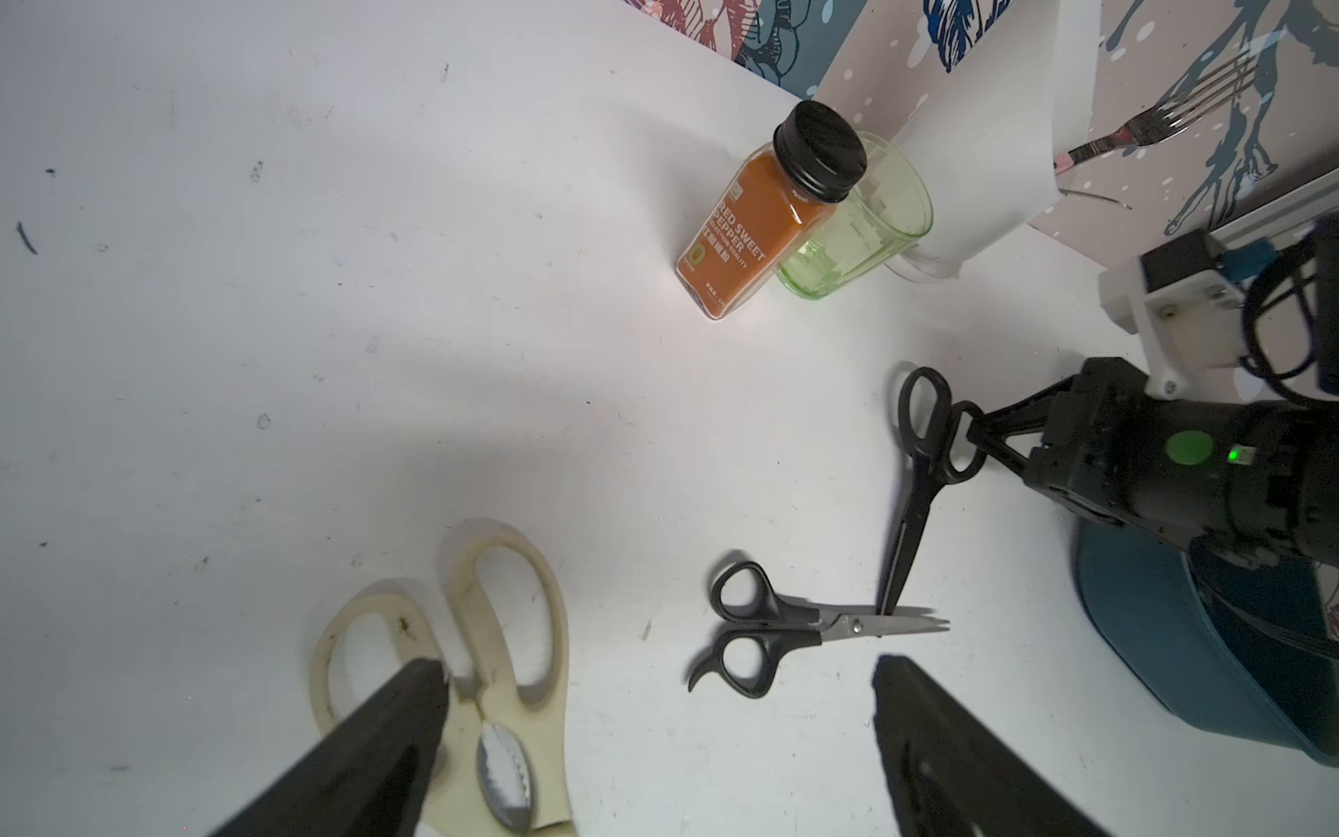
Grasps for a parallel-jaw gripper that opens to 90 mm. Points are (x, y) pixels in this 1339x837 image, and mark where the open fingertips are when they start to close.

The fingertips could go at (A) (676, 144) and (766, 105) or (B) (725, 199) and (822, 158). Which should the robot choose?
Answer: B

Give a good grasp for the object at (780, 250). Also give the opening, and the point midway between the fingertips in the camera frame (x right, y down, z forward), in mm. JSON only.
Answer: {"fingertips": [[736, 139], [838, 241]], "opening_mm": 68, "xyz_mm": [63, -101, 232]}

